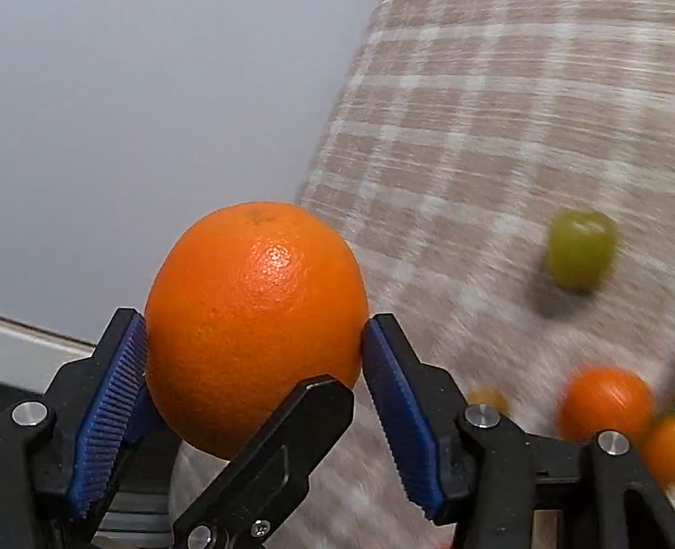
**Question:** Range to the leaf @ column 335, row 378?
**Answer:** I don't see a leaf.

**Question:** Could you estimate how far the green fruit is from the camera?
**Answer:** 16.4 centimetres

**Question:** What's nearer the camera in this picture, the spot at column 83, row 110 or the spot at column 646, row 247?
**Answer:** the spot at column 646, row 247

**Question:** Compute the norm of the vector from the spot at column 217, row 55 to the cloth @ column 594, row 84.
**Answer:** 22.6 centimetres

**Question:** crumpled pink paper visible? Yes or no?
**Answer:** no

